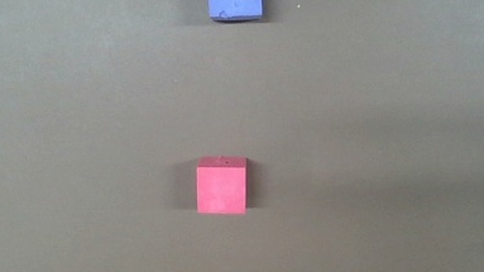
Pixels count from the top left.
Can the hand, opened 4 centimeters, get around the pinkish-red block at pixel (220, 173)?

nope

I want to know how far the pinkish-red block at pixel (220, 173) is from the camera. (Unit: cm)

60.3 centimeters

